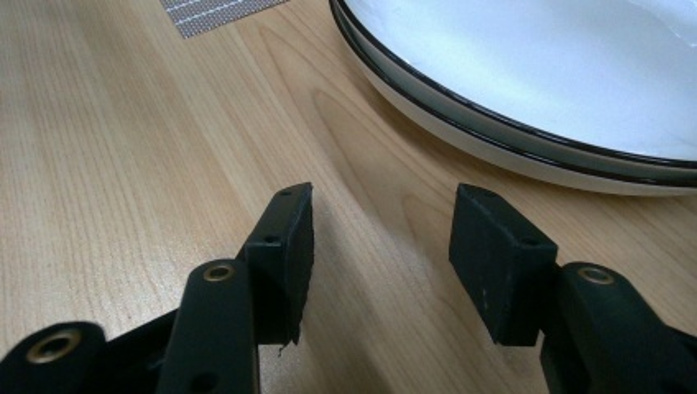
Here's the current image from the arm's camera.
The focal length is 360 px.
Find the depth of point (308, 309). Answer in a sentence. It's 10.1 centimetres away.
Quick one: depth of point (188, 217)? Tell me briefly. About 11.6 centimetres.
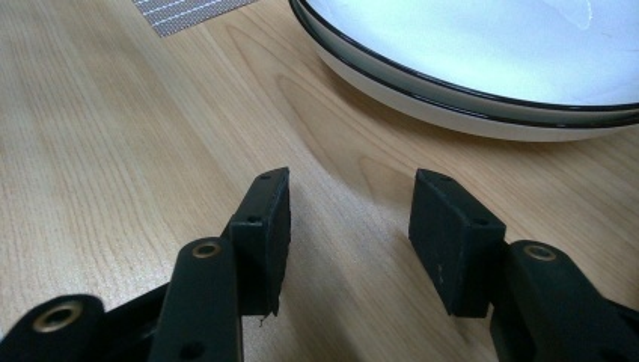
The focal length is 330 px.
Find the depth of the white plate located at (490, 83). Answer in a sentence. It's 13.7 centimetres away.
Quick one: depth of point (461, 82)? Tell me briefly. About 13.8 centimetres.
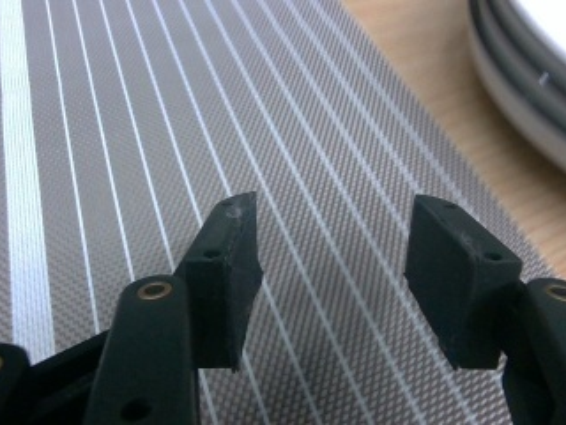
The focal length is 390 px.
Find the depth of the striped mat located at (144, 133). Answer in a sentence. It's 15.6 centimetres away.
Quick one: depth of point (186, 115)? Tell me briefly. About 16.0 centimetres.
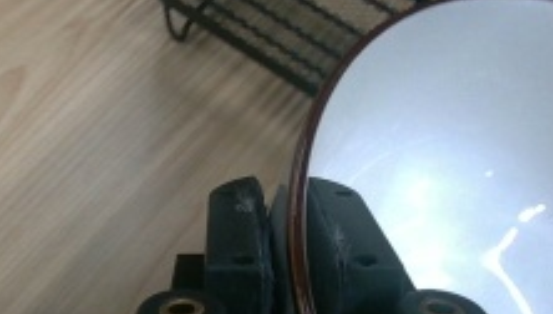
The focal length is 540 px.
Find the depth of the top white bowl located at (546, 195). Answer in a sentence. It's 18.7 centimetres away.
Quick one: depth of point (105, 205)? Tell me briefly. About 19.7 centimetres.
